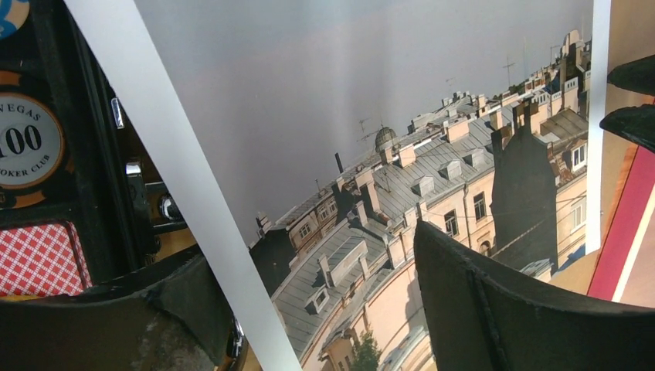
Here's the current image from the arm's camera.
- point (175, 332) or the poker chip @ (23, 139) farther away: the poker chip @ (23, 139)
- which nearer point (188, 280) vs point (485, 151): point (188, 280)
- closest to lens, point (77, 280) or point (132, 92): point (132, 92)
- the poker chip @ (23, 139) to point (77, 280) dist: 51 mm
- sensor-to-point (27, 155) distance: 102 mm
